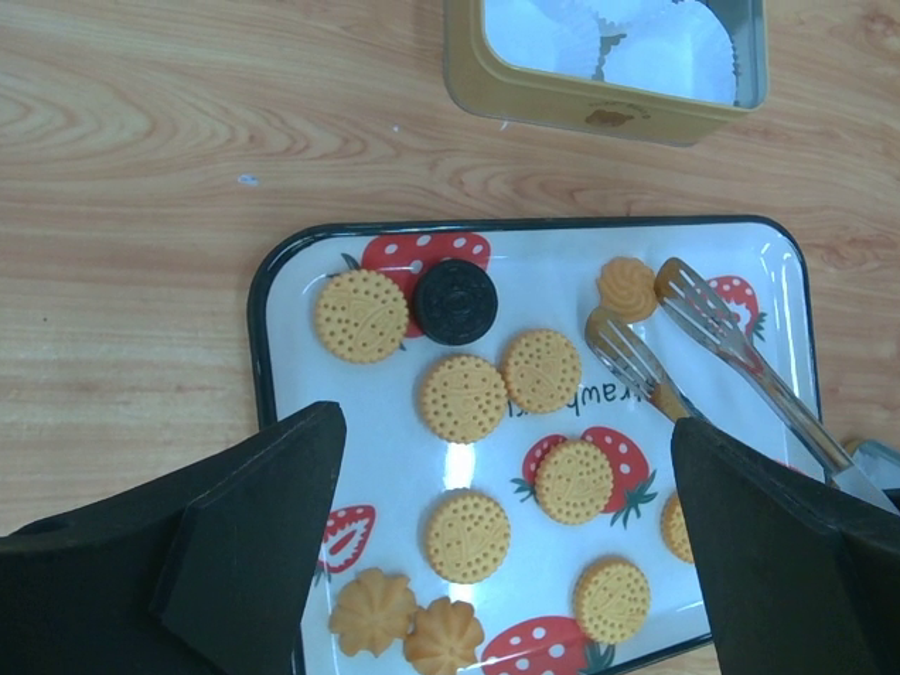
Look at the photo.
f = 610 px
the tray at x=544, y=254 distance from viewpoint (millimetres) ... 357
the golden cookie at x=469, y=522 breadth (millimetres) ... 47
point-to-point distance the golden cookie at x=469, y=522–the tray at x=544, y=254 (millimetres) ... 157
